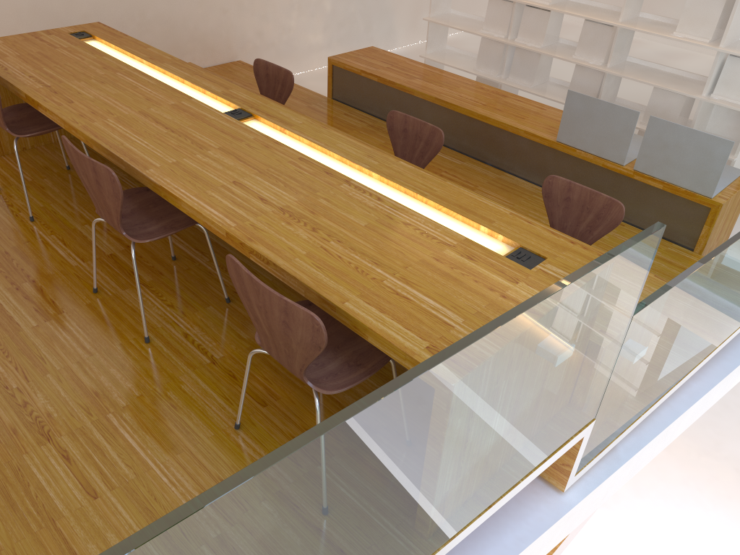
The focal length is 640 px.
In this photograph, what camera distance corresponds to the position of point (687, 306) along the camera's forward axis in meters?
2.29

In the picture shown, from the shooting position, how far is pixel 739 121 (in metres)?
4.58

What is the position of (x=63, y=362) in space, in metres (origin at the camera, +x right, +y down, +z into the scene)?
(-1.09, 0.30, 2.28)

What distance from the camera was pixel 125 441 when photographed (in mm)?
2009

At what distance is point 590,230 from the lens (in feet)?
9.17

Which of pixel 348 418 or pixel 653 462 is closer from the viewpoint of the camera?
pixel 348 418

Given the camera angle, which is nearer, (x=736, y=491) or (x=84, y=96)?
(x=84, y=96)

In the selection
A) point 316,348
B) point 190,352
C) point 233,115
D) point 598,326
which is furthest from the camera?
point 233,115

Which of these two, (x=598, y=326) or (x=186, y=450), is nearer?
(x=598, y=326)

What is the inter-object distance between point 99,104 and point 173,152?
0.59 m

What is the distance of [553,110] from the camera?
4487 millimetres

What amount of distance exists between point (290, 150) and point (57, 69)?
139 centimetres

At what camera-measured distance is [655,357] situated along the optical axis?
2330mm

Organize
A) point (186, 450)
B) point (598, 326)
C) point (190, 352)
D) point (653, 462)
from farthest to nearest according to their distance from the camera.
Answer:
point (653, 462), point (190, 352), point (186, 450), point (598, 326)

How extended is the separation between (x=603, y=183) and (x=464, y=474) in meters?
2.82

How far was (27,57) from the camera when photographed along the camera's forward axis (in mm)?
3092

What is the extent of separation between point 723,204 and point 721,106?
1.56 meters

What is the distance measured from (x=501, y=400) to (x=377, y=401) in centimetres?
50

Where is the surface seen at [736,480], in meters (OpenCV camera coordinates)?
(3.00, 1.67, 5.25)

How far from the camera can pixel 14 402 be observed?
83.4 inches

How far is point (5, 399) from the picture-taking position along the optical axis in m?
2.12

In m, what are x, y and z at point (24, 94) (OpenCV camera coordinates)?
(-1.48, -0.78, 2.74)

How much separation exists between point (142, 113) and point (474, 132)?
252cm
